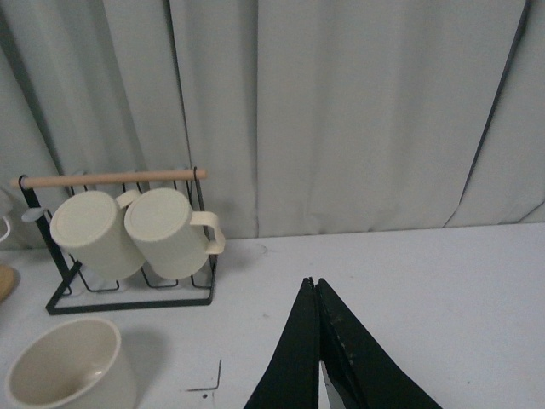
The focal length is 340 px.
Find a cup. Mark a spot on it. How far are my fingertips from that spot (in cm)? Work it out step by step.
Where the fingertips would meet: at (299, 284), depth ≈ 10.0 cm
Cup: at (163, 226), depth ≈ 37.8 cm
Ahead = object depth - fingertip depth = 37.8 - 10.0 = 27.8 cm
Right of the fingertips ≈ -13.0 cm
Down from the fingertips ≈ -0.3 cm
Distance = √(ahead² + right² + down²) = √(27.8² + (-13.0)² + (-0.3)²) = 30.7 cm
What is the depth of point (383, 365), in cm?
6.5
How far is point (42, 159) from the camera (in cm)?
48.3
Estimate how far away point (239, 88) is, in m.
0.448
